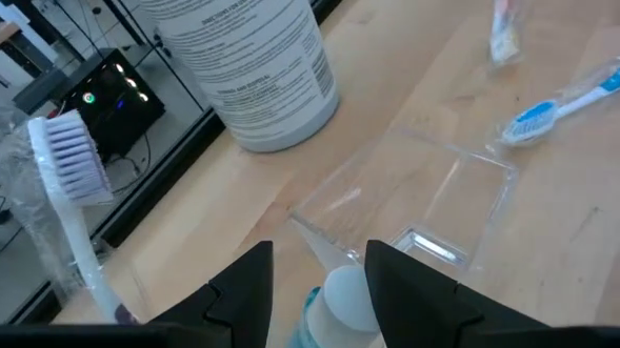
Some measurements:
Centering the tool tip on the toothbrush at (532,124) calls for a sideways translation of 13.9 cm to the right.
The distance from the camera to the toothbrush at (532,124) comes out to 20.5 cm.
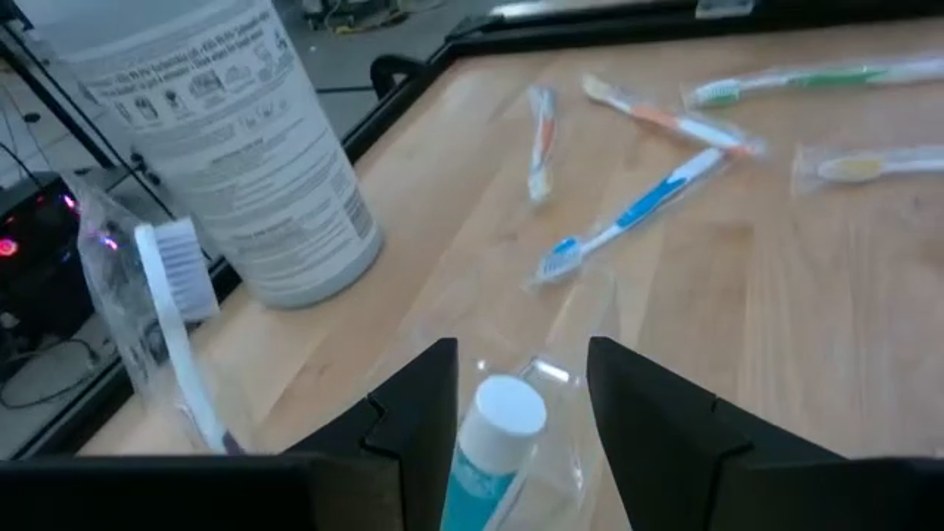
Centering the tool tip on the green-bristled toothbrush calls for a sideways translation of 18.6 cm to the right.
The distance from the camera to the green-bristled toothbrush comes out to 38.5 cm.
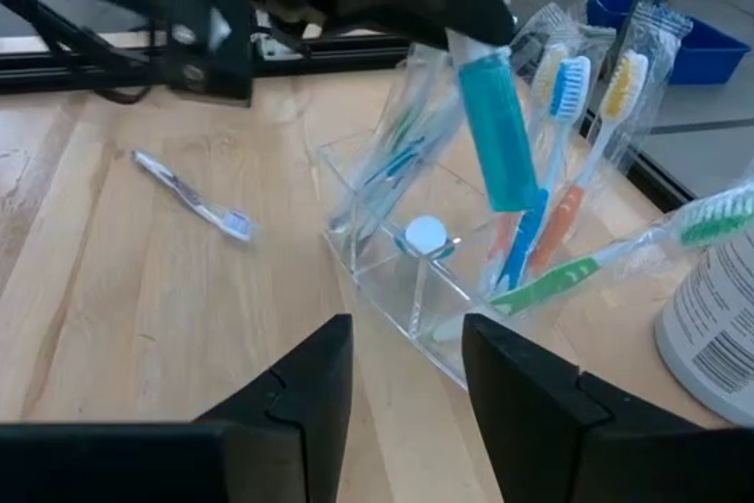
Centering the tool tip on the green toothbrush at (714,217) calls for a sideways translation of 10.8 cm to the right.
The distance from the camera to the green toothbrush at (714,217) comes out to 15.1 cm.
